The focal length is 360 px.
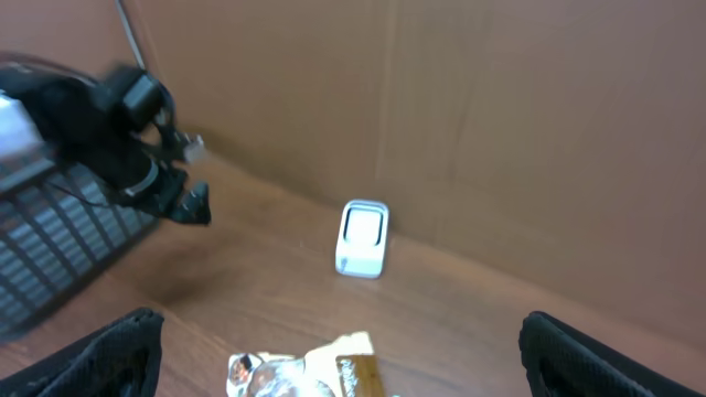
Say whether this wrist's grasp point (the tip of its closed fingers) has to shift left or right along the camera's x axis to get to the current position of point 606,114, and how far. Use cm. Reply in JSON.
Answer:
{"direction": "right", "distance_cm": 33.5}

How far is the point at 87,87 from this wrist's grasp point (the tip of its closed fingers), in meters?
0.410

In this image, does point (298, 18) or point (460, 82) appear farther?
point (298, 18)

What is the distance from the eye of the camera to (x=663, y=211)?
499 millimetres

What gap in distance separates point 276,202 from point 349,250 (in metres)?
0.286

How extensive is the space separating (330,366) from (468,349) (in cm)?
23.9

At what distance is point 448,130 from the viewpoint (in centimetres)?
59.3

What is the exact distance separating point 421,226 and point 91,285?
667 mm

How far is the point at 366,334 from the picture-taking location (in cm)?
62.2

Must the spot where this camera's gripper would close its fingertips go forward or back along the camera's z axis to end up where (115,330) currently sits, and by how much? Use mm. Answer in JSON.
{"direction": "back", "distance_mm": 17}

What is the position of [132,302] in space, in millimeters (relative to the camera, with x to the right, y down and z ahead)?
(-406, 198, 665)

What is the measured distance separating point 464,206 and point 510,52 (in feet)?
0.936

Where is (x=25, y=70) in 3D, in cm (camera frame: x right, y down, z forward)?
(-32.4, -12.7, 35.5)

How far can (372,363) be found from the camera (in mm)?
557

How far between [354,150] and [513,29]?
1.165 ft

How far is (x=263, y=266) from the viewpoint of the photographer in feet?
2.409

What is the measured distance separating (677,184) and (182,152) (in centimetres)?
68.2

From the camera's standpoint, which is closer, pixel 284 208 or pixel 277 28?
pixel 277 28

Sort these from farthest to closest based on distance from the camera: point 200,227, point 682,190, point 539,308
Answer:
1. point 200,227
2. point 539,308
3. point 682,190

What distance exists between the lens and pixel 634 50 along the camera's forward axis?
0.412 meters

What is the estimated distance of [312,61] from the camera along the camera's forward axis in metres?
0.648

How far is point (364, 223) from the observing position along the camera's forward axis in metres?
0.715

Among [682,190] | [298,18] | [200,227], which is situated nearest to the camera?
[682,190]

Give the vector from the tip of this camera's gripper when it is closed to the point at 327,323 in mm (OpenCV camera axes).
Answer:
(-40, 191, 542)

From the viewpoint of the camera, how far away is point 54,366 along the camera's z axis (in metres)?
0.064

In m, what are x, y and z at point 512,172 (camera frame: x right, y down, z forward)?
(0.263, -0.040, 0.578)
